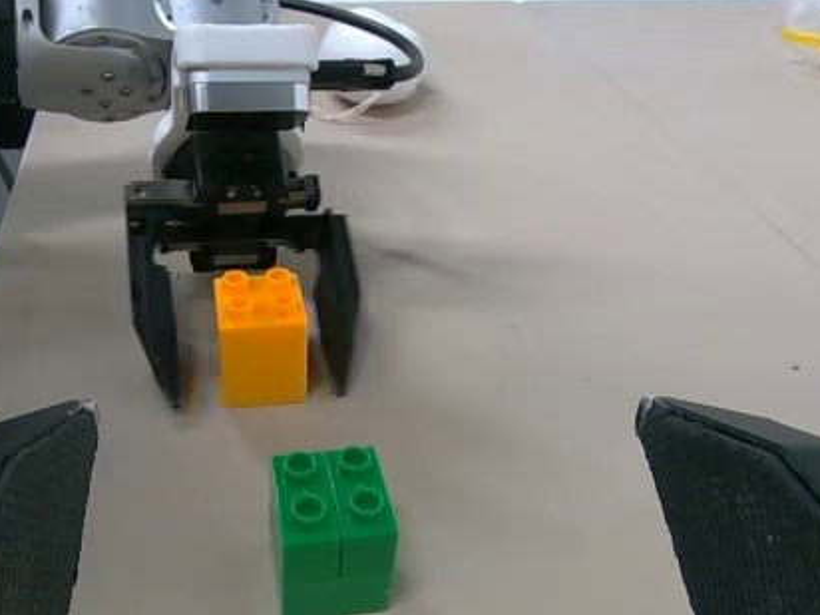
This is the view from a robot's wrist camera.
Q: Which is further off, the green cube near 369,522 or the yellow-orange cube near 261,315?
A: The more distant is the yellow-orange cube.
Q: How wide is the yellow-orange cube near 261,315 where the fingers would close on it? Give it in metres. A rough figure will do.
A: roughly 0.03 m
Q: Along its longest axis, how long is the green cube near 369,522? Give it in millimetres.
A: It measures roughly 36 mm.
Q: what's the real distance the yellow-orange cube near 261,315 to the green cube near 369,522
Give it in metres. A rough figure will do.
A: Roughly 0.09 m.
